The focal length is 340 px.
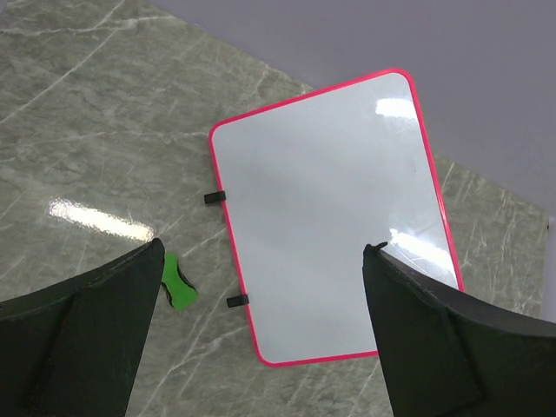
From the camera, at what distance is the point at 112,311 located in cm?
10.3

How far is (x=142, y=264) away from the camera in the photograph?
0.124 metres

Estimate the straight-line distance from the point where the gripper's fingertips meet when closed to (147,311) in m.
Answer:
0.052

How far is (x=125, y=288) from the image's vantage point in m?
0.111

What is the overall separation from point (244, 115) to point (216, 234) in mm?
174

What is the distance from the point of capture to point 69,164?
0.434m

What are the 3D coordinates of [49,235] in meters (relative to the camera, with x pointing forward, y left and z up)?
(0.416, 0.281, -0.031)

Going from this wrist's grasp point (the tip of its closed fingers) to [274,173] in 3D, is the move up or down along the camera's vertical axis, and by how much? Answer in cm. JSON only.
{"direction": "up", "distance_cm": 6.8}

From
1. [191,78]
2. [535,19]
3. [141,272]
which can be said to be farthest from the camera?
[191,78]

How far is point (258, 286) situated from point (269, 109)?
0.792ft

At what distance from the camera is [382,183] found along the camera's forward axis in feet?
1.392

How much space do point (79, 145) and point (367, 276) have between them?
1.432ft

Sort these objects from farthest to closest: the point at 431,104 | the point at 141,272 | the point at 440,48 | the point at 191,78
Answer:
the point at 431,104, the point at 191,78, the point at 440,48, the point at 141,272

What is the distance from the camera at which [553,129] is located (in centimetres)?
53.5

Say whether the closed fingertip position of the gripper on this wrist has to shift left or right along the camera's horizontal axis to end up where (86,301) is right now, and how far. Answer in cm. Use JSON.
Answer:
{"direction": "left", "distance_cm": 4.4}

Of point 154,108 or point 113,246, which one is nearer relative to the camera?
point 113,246

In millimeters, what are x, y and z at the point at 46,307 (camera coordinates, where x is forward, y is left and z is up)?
(75, 51, -22)

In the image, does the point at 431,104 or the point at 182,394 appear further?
the point at 431,104

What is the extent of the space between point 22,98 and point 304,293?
437 millimetres

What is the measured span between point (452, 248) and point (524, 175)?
1.401 feet

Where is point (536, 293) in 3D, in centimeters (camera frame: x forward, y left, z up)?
(76.2, -58.9, -18.7)

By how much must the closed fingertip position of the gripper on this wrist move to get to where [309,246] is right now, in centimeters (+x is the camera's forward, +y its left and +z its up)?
(30.0, -4.9, -2.9)

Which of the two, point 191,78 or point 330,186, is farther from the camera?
point 191,78

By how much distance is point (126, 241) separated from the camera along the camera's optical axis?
45.0cm

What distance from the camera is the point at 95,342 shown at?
0.094 metres

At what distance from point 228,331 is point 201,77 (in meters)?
0.380

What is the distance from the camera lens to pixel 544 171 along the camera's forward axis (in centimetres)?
65.6
